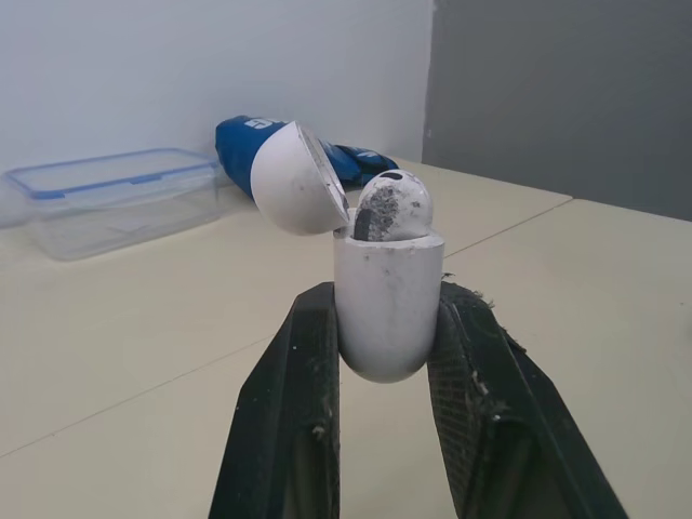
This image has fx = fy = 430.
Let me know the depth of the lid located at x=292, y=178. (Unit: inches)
2.8in

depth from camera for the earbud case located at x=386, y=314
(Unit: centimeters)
7.5cm

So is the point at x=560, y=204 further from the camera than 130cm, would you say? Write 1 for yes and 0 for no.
0

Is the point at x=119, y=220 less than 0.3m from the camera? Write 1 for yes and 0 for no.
0

